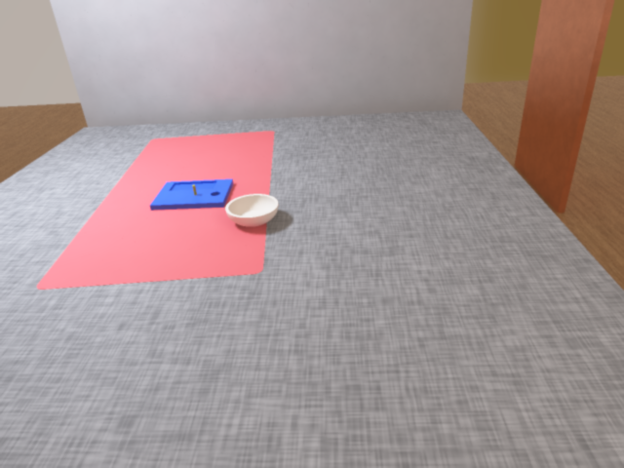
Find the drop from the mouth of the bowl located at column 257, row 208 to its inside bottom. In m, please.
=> 0.022
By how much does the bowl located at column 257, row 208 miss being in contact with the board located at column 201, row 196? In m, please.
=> 0.037
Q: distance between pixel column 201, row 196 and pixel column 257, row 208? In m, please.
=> 0.114
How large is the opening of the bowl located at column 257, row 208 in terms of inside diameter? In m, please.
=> 0.074
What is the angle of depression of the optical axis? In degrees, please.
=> 30
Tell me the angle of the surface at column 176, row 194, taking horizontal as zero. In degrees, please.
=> 4
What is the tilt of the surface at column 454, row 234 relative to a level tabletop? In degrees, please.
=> 0
